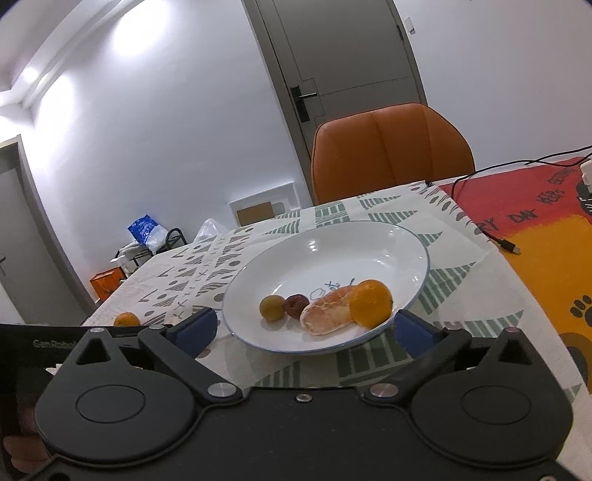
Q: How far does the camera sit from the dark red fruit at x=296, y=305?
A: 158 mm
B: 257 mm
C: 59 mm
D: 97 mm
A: B: 257 mm
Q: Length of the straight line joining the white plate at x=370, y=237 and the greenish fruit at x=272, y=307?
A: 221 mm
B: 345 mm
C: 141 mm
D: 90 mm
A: C: 141 mm
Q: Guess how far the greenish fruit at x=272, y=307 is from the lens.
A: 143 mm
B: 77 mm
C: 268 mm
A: C: 268 mm
